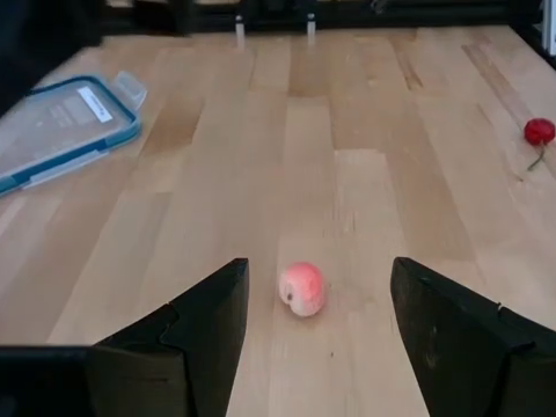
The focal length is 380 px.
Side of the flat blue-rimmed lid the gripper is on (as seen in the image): right
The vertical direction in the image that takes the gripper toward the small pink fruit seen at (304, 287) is down.
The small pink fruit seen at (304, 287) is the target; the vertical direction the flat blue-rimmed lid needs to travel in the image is down.
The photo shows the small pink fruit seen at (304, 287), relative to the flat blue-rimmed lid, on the right.
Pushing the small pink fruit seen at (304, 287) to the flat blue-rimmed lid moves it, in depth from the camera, farther
